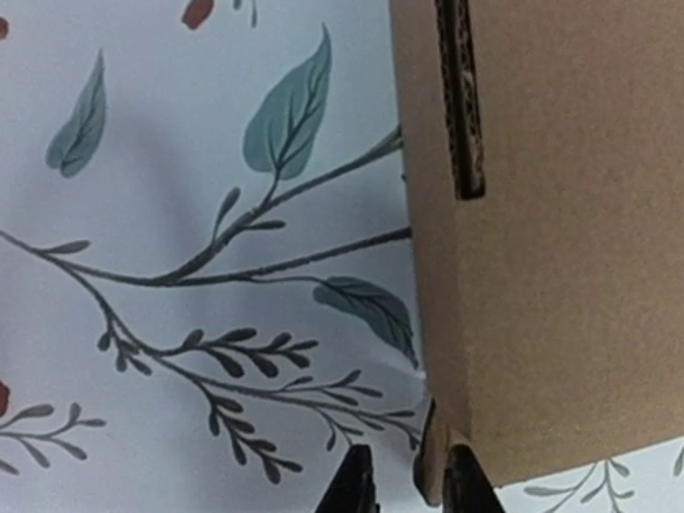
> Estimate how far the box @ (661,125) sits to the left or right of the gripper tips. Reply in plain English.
I'd say 4 cm to the right.
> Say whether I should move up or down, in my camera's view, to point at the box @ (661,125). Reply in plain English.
Nudge it up.
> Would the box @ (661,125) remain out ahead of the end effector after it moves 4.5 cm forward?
nope
